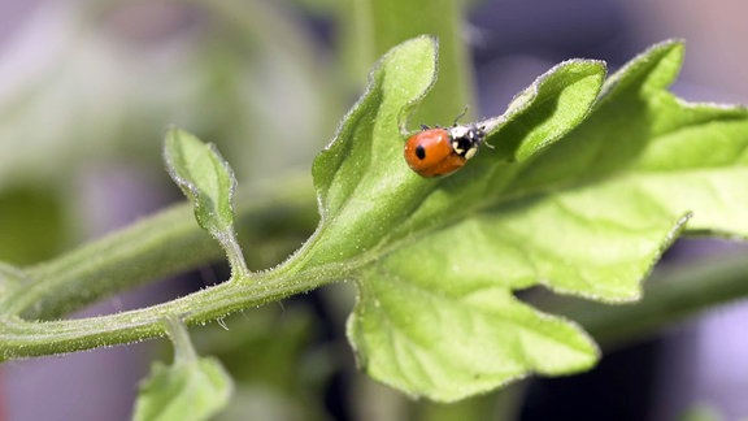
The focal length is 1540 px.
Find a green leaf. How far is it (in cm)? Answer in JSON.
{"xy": [207, 190], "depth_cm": 9.5}
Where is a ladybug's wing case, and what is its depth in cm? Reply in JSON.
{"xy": [433, 153], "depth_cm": 9.4}
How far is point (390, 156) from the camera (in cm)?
9.6
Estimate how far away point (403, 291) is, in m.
0.10
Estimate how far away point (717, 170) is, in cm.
10.1
